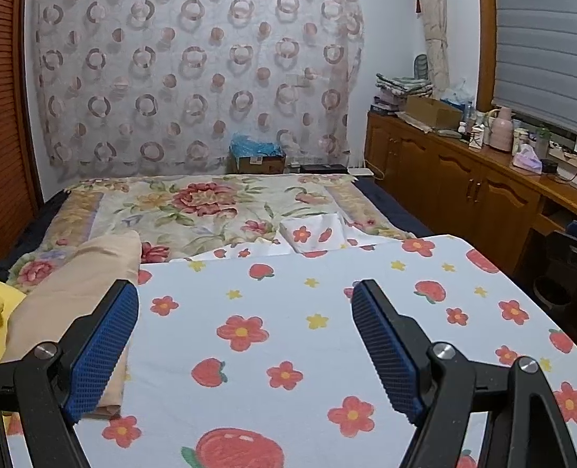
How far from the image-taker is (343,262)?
46.9 centimetres

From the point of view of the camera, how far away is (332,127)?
85.41 inches

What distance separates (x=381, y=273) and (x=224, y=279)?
21.5 centimetres

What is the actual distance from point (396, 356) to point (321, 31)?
7.219 ft

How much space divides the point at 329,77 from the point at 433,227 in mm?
1165

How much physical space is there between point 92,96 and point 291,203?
1.44m

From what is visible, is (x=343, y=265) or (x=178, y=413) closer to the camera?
(x=178, y=413)

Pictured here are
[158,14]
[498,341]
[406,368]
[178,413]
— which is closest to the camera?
[406,368]

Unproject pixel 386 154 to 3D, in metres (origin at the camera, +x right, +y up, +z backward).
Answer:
(0.673, 0.522, -2.092)

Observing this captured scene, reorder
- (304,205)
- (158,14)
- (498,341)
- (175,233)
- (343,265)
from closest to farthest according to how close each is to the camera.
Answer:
(498,341)
(343,265)
(175,233)
(304,205)
(158,14)

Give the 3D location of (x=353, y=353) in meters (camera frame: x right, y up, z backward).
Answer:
(0.070, -0.125, -0.323)

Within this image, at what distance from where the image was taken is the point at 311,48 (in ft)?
6.12

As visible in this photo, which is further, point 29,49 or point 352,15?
point 352,15

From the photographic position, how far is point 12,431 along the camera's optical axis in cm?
17.1

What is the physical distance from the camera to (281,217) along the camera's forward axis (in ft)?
3.79

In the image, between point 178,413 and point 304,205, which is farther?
point 304,205

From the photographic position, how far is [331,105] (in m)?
2.09

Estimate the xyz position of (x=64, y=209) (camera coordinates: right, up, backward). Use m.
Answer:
(-0.804, 0.074, -0.980)

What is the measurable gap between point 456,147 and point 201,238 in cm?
133.3

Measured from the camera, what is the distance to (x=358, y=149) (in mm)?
2322

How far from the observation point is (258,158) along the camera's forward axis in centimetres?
192.7

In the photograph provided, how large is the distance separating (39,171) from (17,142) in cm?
105.0

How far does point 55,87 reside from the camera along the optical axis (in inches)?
58.58
